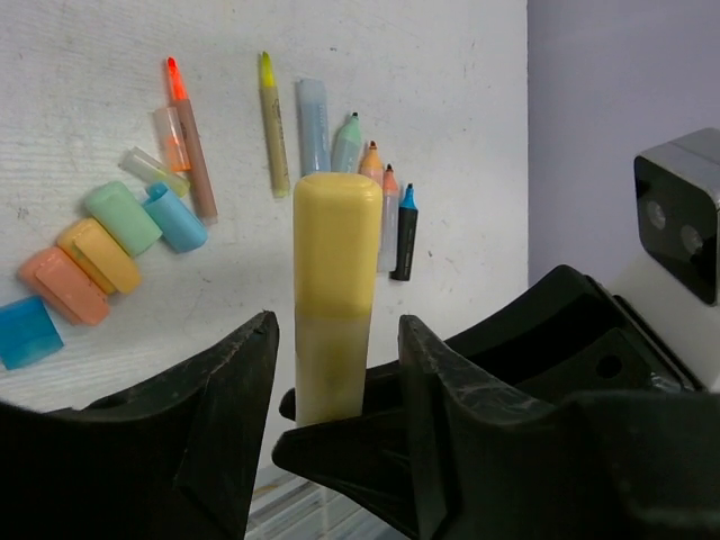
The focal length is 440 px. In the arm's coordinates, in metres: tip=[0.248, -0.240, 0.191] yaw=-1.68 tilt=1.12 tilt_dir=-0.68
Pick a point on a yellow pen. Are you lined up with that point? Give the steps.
Yellow pen: pixel (268, 89)
Going straight down, the gripper lands at: (335, 323)
Offset right in the image: about 0.093 m, ignoring height (the point only appears left of the landing spot because of the viewpoint)
Offset up in the image: about 0.149 m
Image right, in the arm's axes = (cos(yaw), sin(yaw)) = (cos(-1.68), sin(-1.68)) = (-0.109, -0.994)
Image up, in the arm's axes = (-sin(yaw), cos(yaw)) = (0.994, -0.109)
Move = offset right * image right + offset up * image up = 0.093 * (-0.109, -0.994) + 0.149 * (0.994, -0.109) = (0.138, -0.109) m
Target = tip + move = (0.248, -0.240) + (0.138, -0.109) = (0.386, -0.349) m
Distance to move = sqrt(0.138^2 + (-0.109)^2) = 0.176 m
Lined up (within 0.02 m)? 0.176 >= 0.02, so no
